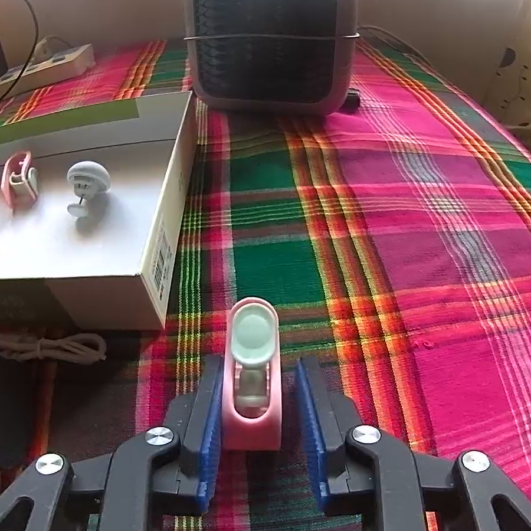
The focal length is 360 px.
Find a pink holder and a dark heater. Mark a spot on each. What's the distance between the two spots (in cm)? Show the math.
Pink holder: pixel (248, 429), depth: about 10.1 cm
Dark heater: pixel (271, 11), depth: about 18.3 cm
Offset in the image plane: about 21.1 cm
Depth offset = 18.3 - 10.1 = 8.2 cm
Straight-line distance = sqrt(offset in the image plane^2 + depth offset^2) = sqrt(21.1^2 + 8.2^2) = 22.6 cm
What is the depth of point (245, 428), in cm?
10.1
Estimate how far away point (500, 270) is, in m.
0.156
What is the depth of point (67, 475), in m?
0.062
